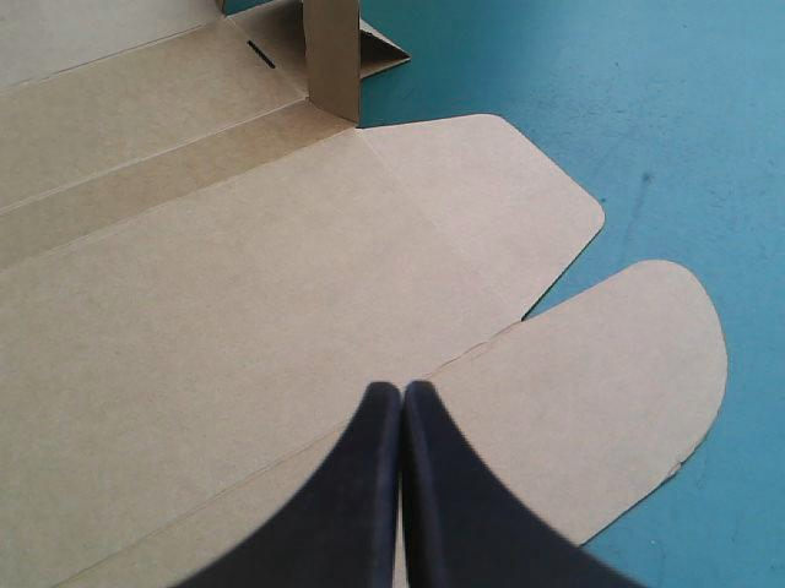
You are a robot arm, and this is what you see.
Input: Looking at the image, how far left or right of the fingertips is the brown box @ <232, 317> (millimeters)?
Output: 91 millimeters left or so.
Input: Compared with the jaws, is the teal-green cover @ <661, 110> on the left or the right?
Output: The teal-green cover @ <661, 110>? right.
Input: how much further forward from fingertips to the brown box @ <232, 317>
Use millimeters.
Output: 204 millimeters from the fingertips.
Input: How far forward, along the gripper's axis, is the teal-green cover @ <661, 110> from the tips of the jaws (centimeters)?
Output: Something like 35.9 centimeters.
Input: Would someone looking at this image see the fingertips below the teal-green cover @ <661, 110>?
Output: Yes.
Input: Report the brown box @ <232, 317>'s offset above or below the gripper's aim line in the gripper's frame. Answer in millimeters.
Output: You'd move 74 millimeters down.
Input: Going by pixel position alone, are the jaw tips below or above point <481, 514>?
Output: In the photo, the jaw tips are above point <481, 514>.
